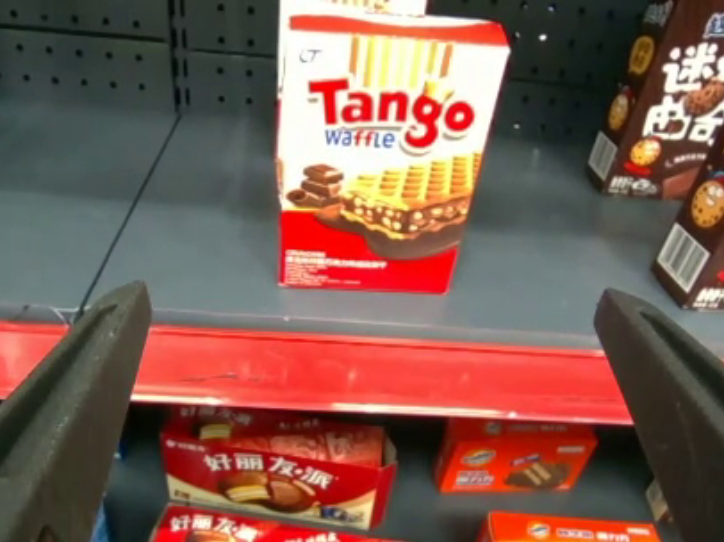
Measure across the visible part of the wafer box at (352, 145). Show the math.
True size ≈ 9.8 cm
Edges: (276, 144), (485, 148)
Apparent size = √((485 - 276)² + (148 - 144)²) = 209 px
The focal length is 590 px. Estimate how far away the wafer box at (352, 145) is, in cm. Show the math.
Distance from the camera = focal length × true size / apparent size = 590 × 9.8 / 209 = 27.7 cm
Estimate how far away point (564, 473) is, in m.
0.682
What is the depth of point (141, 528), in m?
0.614
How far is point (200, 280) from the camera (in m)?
0.322
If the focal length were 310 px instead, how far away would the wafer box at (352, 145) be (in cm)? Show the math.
Distance from the camera = focal length × true size / apparent size = 310 × 9.8 / 209 = 14.5 cm
